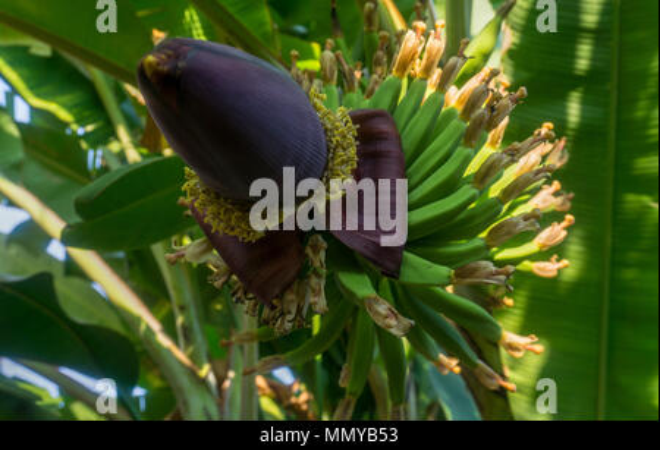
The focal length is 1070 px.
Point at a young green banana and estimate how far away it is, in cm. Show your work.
Location: (393, 361)
Endpoints: (383, 279), (401, 418)
Size in pixels = √((401 − 383)² + (418 − 279)²) = 140 px
Actual size ≈ 11.5 cm
Depth = focal length × actual size ÷ size in pixels = 1070 × 11.5 ÷ 140 = 87.9 cm
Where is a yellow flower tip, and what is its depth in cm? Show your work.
Location: (433, 53)
Endpoints: (424, 78), (440, 22)
Size in pixels = √((440 − 424)² + (78 − 22)²) = 58 px
Actual size ≈ 4.6 cm
Depth = focal length × actual size ÷ size in pixels = 1070 × 4.6 ÷ 58 = 84.9 cm
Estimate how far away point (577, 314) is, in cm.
101.6
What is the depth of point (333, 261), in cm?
80.3
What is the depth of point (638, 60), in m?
0.989
